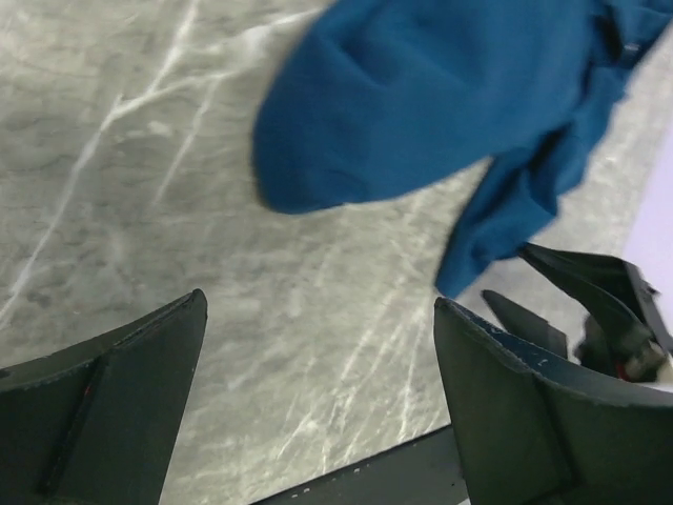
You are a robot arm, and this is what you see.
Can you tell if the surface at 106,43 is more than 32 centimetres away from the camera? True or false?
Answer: False
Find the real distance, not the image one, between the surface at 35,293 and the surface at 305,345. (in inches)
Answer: ~6 inches
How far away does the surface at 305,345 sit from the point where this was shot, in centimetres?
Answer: ~25 centimetres
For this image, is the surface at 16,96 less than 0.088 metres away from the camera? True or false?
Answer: False
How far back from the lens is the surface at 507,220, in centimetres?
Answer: ~30 centimetres
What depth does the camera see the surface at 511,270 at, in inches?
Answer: ~16 inches
